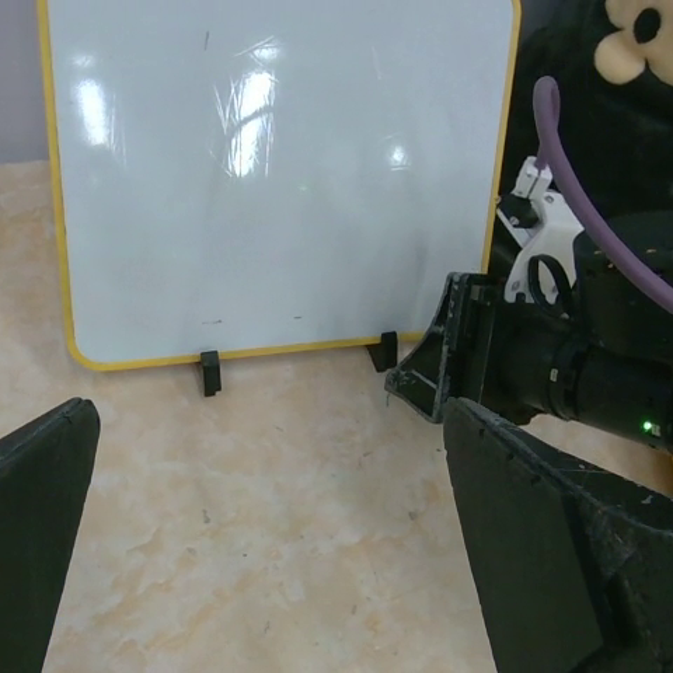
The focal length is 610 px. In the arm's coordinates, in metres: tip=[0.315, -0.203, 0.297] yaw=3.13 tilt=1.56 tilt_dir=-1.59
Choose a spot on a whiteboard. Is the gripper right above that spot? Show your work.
Whiteboard: at (276, 132)
Going straight down, the gripper lands at: (182, 660)
Offset right in the picture ≈ 0.026 m
Offset up in the picture ≈ 0.303 m
Picture right, in the arm's axes = (cos(yaw), sin(yaw)) = (cos(3.13), sin(3.13)) = (-1.000, 0.012)
Picture up, in the arm's axes = (-sin(yaw), cos(yaw)) = (-0.012, -1.000)
Move = offset right × picture right + offset up × picture up = 0.026 × (-1.000, 0.012) + 0.303 × (-0.012, -1.000) = (-0.030, -0.303) m
Goal = tip + move = (0.315, -0.203) + (-0.030, -0.303) = (0.285, -0.506) m
Length of the move = √((-0.030)² + (-0.303)²) = 0.304 m
Lined up (within 0.02 m)? 0.304 ≥ 0.02, so no
